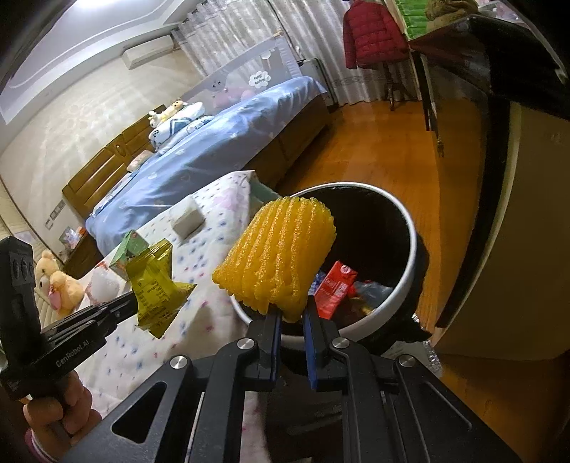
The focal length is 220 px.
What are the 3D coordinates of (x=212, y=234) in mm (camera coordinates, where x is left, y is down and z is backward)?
(99, -14, -271)

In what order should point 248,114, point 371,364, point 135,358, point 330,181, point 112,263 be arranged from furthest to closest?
point 330,181
point 248,114
point 112,263
point 135,358
point 371,364

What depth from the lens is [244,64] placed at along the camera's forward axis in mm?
1492

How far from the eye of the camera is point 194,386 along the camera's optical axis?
0.191 ft

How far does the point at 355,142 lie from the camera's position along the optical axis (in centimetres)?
133.2

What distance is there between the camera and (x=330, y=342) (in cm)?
7.6

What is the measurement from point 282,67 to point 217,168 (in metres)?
1.360

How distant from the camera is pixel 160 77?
6.677ft

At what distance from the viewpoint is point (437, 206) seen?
0.731 metres

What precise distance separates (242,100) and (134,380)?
232.7 centimetres

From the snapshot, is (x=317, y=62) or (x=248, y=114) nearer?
(x=248, y=114)

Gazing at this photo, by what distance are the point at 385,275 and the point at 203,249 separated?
8.96 inches

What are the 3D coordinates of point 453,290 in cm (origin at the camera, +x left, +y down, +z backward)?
(-24.1, 6.7, -25.2)

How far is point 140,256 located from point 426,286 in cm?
68.7

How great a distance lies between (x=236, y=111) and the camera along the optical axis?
0.959 m

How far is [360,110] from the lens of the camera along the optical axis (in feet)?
5.816

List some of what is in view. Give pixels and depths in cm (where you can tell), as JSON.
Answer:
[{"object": "yellow foam net", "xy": [281, 256]}, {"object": "red carton", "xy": [335, 289], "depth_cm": 25.2}]

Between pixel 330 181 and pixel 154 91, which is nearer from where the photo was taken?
pixel 330 181
